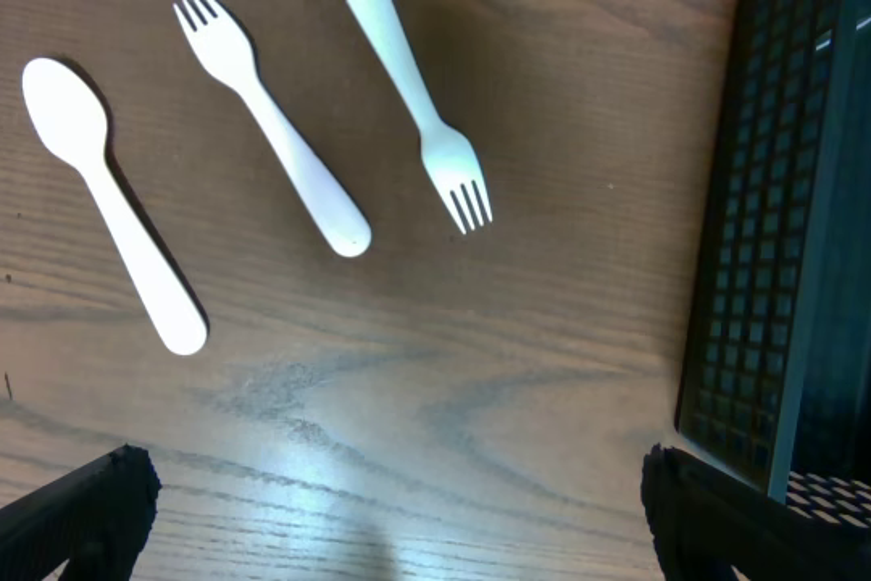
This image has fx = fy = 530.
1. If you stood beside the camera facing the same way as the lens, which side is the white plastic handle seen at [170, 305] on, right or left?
left
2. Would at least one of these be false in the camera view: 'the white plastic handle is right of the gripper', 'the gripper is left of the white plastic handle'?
yes
